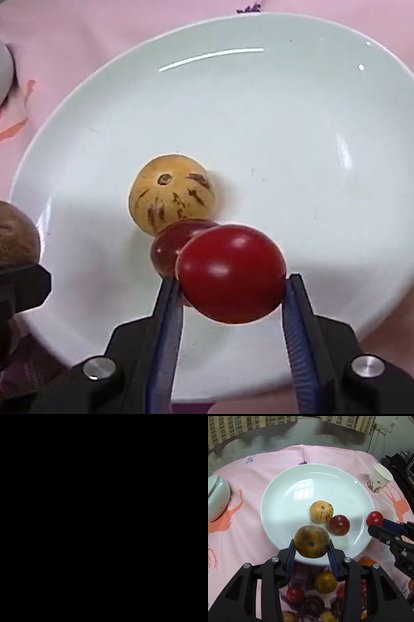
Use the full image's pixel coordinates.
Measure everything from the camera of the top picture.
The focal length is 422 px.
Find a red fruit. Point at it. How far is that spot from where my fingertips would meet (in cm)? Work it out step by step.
Where the fingertips would meet: at (239, 298), depth ≈ 12.9 cm
Red fruit: at (231, 274), depth ≈ 11.2 cm
Ahead = object depth - fingertip depth = 11.2 - 12.9 = -1.7 cm
Right of the fingertips ≈ -0.2 cm
Down from the fingertips ≈ -1.2 cm
Total distance = √(ahead² + right² + down²) = √((-1.7)² + (-0.2)² + (-1.2)²) = 2.1 cm
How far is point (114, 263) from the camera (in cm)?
22.8
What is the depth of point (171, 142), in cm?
27.2
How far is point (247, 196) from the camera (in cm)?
23.4
